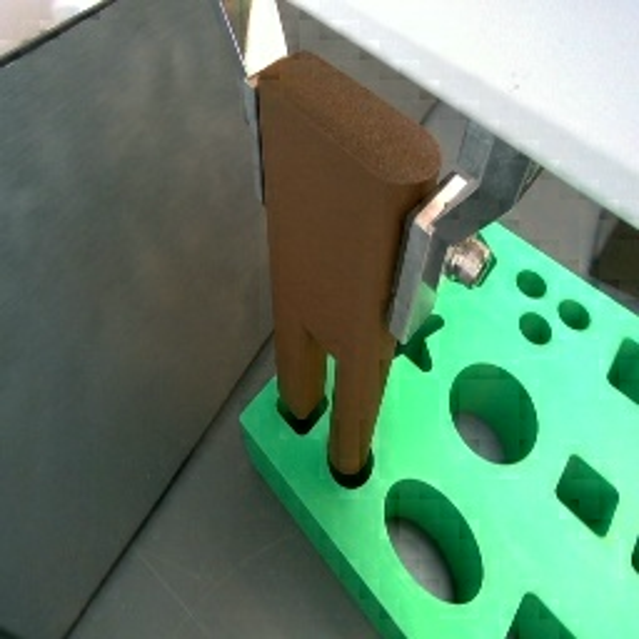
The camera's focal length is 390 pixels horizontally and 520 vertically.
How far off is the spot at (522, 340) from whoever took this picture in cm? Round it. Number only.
26

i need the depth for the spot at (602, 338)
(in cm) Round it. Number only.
26

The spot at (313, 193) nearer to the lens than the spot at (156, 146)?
Yes

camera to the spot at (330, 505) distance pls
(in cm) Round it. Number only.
21

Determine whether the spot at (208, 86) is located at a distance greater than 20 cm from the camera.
Yes

